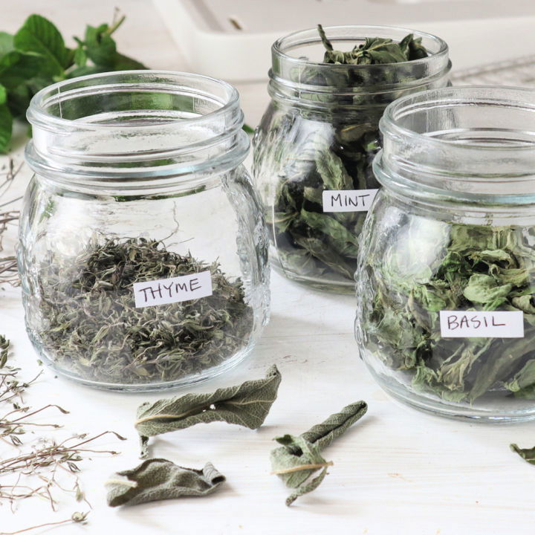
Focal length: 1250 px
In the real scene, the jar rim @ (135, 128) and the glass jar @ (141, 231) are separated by 4.3 centimetres, point to point.
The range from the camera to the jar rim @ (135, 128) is 38.7 centimetres.
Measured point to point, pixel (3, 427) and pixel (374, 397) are 12.3 centimetres apart.
